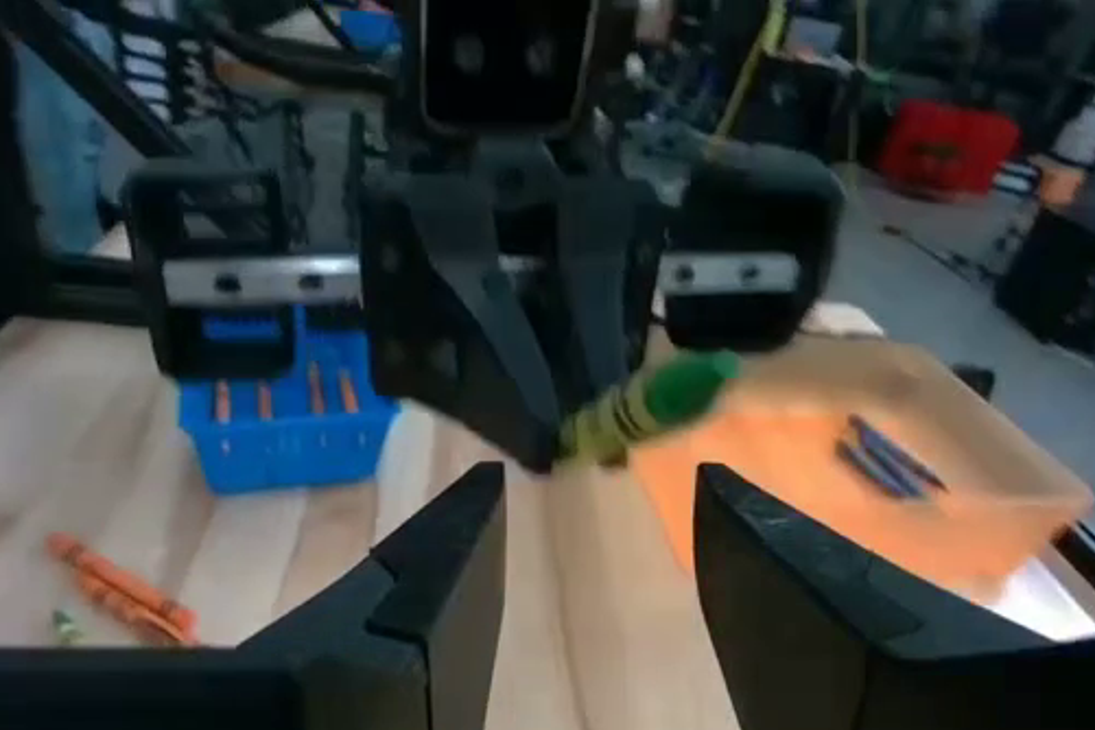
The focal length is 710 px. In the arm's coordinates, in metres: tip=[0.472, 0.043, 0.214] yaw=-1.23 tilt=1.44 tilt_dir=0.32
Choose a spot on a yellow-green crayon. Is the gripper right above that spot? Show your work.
Yellow-green crayon: at (665, 398)
Going straight down, the gripper lands at: (615, 502)
Offset right in the image ≈ 0.004 m
Offset up in the image ≈ 0.003 m
Image right, in the arm's axes = (cos(yaw), sin(yaw)) = (cos(-1.23), sin(-1.23)) = (0.334, -0.942)
Image up, in the arm's axes = (-sin(yaw), cos(yaw)) = (0.942, 0.334)
Move = offset right · image right + offset up · image up = 0.004 · (0.334, -0.942) + 0.003 · (0.942, 0.334) = (0.004, -0.003) m
New position = tip + move = (0.472, 0.043) + (0.004, -0.003) = (0.476, 0.040) m
Distance to move = √(0.004² + (-0.003)²) = 0.005 m
Lined up (within 0.02 m)? 0.005 < 0.02, so yes
